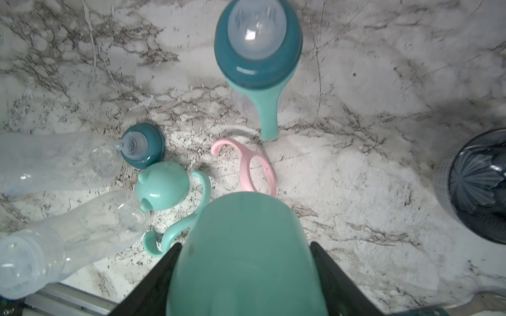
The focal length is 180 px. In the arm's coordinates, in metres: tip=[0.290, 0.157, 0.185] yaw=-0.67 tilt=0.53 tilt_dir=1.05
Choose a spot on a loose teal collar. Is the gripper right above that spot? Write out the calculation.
Loose teal collar: pixel (142, 144)
Where the gripper would land: (257, 196)
Offset right in the image ≈ -0.169 m
Offset up in the image ≈ 0.070 m
Image right, in the arm's axes = (cos(yaw), sin(yaw)) = (cos(-0.67), sin(-0.67)) = (0.784, -0.621)
Image up, in the arm's axes = (-sin(yaw), cos(yaw)) = (0.621, 0.784)
Move = offset right × image right + offset up × image up = -0.169 × (0.784, -0.621) + 0.070 × (0.621, 0.784) = (-0.089, 0.160) m
Goal = tip + move = (0.290, 0.157) + (-0.089, 0.160) = (0.201, 0.317) m
Length of the move = √((-0.089)² + 0.160²) = 0.183 m
Lined up (within 0.02 m)? 0.183 ≥ 0.02, so no
